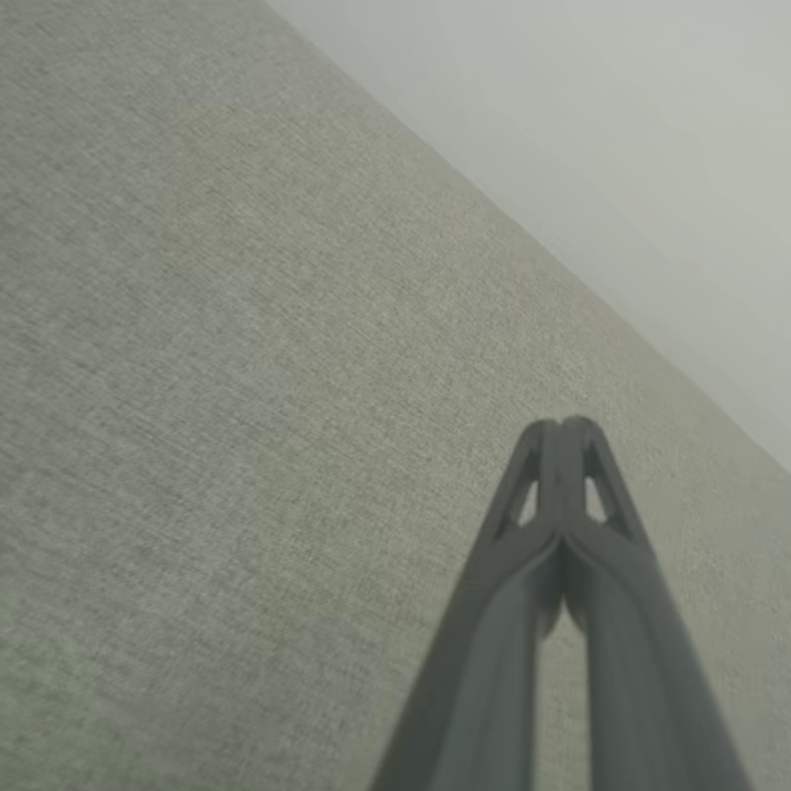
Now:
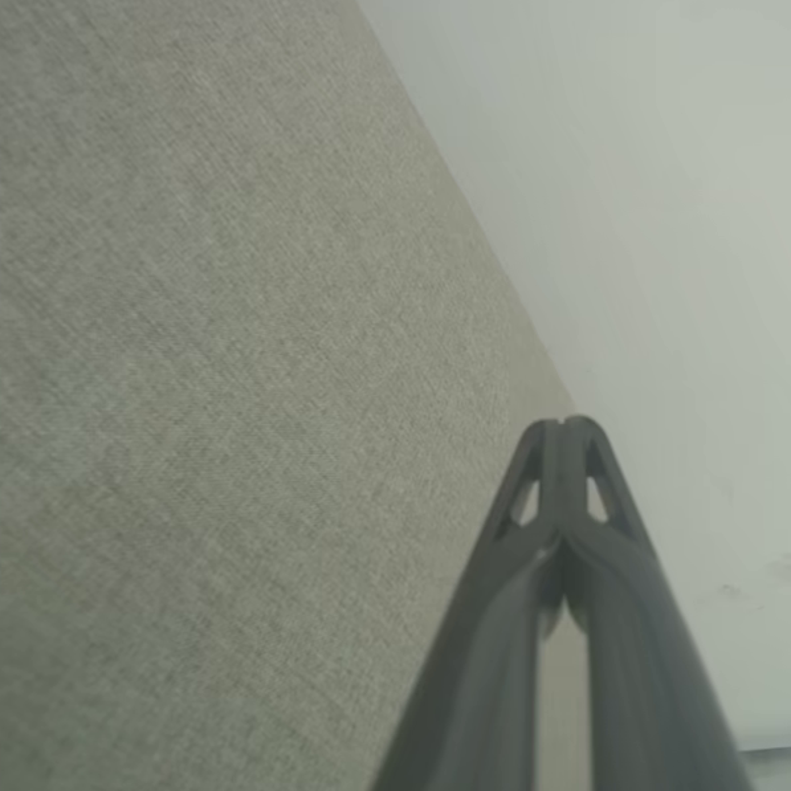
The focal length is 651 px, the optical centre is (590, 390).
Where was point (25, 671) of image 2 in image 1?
[210, 741]
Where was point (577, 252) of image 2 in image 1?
[659, 245]
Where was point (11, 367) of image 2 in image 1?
[139, 491]
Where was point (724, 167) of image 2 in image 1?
[773, 105]
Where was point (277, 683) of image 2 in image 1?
hidden
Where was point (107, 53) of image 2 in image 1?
[157, 217]
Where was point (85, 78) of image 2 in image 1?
[143, 243]
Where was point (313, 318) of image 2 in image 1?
[397, 380]
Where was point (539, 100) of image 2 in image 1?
[572, 117]
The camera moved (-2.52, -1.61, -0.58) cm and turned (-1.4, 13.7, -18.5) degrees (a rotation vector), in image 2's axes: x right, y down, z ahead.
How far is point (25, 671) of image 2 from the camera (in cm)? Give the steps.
Same point in image 1: (210, 741)
Lens distortion: too large to triangulate
Estimated depth ≈ 12.5 cm
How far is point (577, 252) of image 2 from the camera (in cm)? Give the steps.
Same point in image 1: (659, 245)
Lens distortion: small
With the camera's turn undone = (659, 245) rotated by (1.4, -13.7, 18.5) degrees = (551, 234)
Shift in x = 551 - 577 = -26 px
Pixels from centre = 551 - 590 = -39 px
Depth = (focal length · move right - pixels from centre · move ahead) / shift = (651 · (-2.52) - (-39) · (-0.58)) / (-26) = (-1640.52 - 22.62) / (-26) = -1663.14 / (-26) = 64.0 cm
